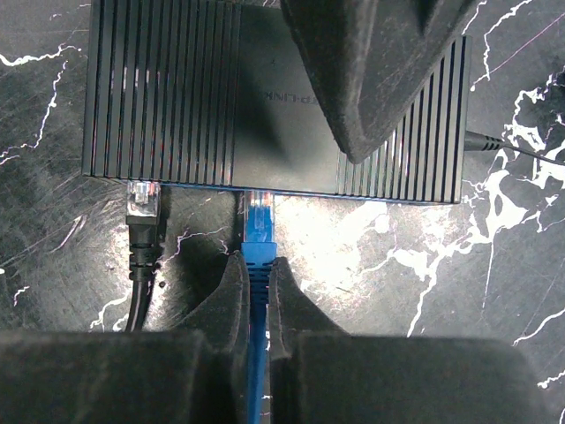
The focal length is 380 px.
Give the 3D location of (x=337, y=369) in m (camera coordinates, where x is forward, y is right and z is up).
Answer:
(0.032, 0.005, -0.013)

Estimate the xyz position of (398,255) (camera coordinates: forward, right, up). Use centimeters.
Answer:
(17.6, 5.3, -2.0)

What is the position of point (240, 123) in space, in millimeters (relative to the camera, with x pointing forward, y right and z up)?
(134, -15, 31)

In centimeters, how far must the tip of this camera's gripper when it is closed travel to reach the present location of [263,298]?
2.2

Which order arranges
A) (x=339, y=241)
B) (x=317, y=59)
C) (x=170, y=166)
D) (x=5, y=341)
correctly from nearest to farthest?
(x=5, y=341) → (x=317, y=59) → (x=170, y=166) → (x=339, y=241)

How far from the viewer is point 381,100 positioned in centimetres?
8.5

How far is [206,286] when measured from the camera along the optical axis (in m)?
0.160

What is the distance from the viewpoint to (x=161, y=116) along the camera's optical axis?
0.426 ft

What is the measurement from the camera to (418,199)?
0.479 ft

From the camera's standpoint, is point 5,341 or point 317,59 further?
point 317,59

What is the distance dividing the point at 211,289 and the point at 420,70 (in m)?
0.115

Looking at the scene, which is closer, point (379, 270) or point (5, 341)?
point (5, 341)

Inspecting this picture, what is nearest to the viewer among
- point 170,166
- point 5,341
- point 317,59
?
point 5,341

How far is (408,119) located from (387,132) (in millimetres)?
50

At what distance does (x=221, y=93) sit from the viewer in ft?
0.437

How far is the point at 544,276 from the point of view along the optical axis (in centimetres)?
19.1

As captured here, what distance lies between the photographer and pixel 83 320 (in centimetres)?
15.0

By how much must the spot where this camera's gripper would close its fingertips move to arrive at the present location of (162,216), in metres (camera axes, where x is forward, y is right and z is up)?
(0.007, -0.041, 0.019)

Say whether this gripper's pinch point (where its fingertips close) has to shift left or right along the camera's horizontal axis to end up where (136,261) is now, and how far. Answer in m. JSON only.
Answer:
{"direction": "left", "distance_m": 0.048}

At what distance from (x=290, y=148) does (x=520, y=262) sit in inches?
5.20

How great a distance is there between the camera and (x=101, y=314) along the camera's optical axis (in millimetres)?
152

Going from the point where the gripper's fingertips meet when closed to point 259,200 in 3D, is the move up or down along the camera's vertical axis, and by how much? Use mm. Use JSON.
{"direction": "up", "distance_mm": 25}

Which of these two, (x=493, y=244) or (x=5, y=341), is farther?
(x=493, y=244)

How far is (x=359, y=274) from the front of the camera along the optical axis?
173 mm

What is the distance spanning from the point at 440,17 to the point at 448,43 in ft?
0.039

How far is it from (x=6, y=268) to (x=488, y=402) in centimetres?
16.9

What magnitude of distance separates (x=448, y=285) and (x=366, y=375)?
0.546 ft
